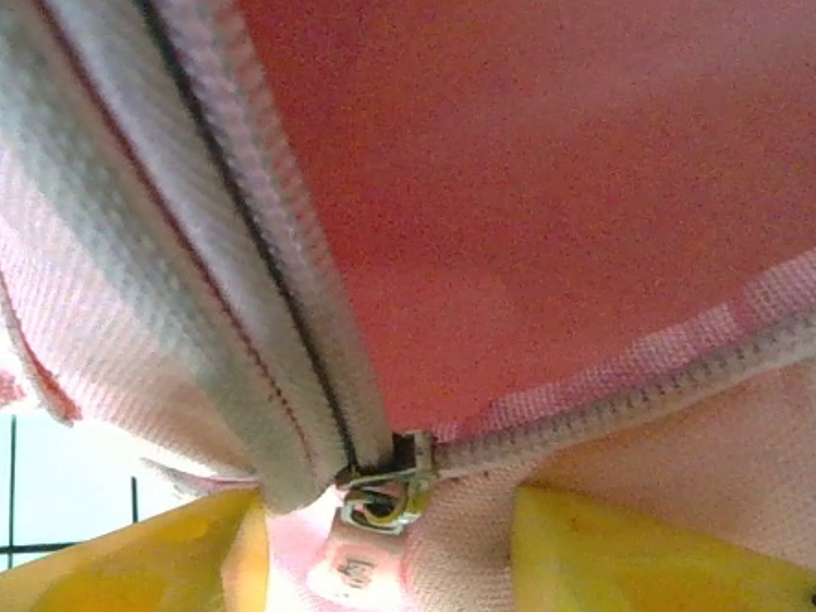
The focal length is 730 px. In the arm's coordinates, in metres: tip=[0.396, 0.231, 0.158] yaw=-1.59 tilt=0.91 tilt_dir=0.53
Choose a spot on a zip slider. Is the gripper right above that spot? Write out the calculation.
Zip slider: at (385, 487)
Spot straight below the gripper: (387, 527)
Gap right in the picture ≈ 0.002 m
Gap up in the picture ≈ 0.005 m
Picture right, in the arm's axes = (cos(yaw), sin(yaw)) = (cos(-1.59), sin(-1.59)) = (-0.019, -1.000)
Picture up, in the arm's axes = (-sin(yaw), cos(yaw)) = (1.000, -0.019)
Move = gap right * picture right + gap up * picture up = 0.002 * (-0.019, -1.000) + 0.005 * (1.000, -0.019) = (0.005, -0.002) m
New position = tip + move = (0.396, 0.231) + (0.005, -0.002) = (0.401, 0.229) m
Length of the move = sqrt(0.005^2 + (-0.002)^2) = 0.005 m
Lined up (within 0.02 m)? 0.005 < 0.02, so yes
